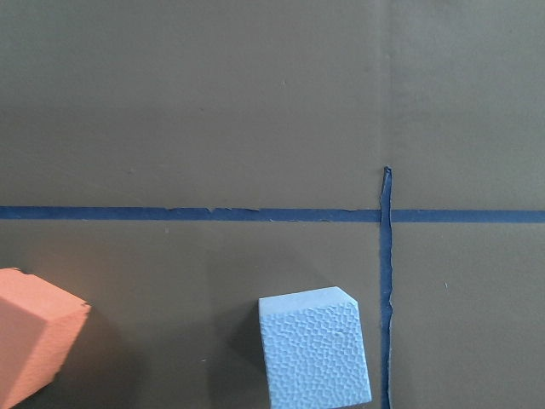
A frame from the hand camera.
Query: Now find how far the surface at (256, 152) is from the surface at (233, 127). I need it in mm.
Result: 26 mm
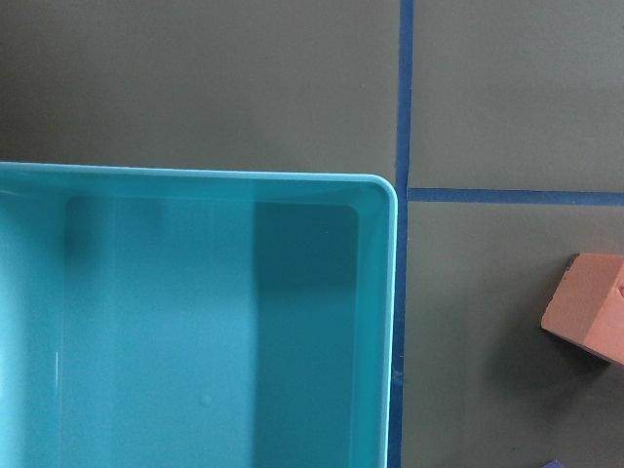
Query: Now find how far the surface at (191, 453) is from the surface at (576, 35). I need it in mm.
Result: 424 mm
